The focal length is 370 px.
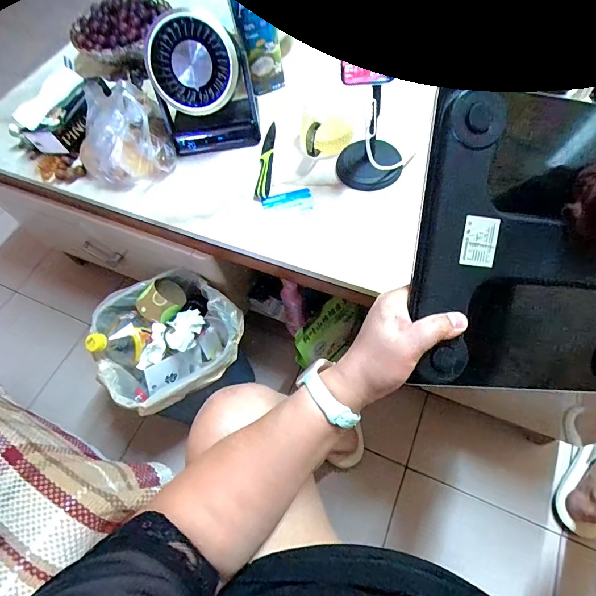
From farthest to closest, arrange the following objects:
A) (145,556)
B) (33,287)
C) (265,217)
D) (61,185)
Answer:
(33,287) > (61,185) > (265,217) > (145,556)

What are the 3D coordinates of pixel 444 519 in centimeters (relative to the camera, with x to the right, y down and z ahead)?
(29.6, 44.9, 76.1)

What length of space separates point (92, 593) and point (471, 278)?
0.344 m

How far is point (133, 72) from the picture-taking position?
2.658 feet

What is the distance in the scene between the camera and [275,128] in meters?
0.718

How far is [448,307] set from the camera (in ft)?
1.040

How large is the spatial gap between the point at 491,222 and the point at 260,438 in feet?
0.889

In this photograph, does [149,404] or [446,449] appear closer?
[149,404]

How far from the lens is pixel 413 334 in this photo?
307 mm

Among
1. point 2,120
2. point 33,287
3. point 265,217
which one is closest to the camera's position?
point 265,217

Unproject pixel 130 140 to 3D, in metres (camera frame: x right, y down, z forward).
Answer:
(-0.284, -0.267, 0.632)

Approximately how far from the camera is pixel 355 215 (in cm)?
61.8

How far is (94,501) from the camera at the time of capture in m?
0.514

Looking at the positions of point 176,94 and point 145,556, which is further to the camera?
point 176,94

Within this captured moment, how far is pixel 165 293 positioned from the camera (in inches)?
28.41

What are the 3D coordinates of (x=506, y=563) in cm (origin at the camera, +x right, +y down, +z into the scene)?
(39.7, 50.4, 71.4)

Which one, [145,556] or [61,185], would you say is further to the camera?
[61,185]

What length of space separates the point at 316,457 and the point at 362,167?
45.9cm

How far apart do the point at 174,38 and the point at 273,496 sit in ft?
2.171

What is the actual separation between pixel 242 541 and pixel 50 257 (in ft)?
3.736

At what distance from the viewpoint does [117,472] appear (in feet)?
1.990

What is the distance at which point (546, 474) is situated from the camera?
0.769 metres

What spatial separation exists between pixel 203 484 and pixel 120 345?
0.506 m
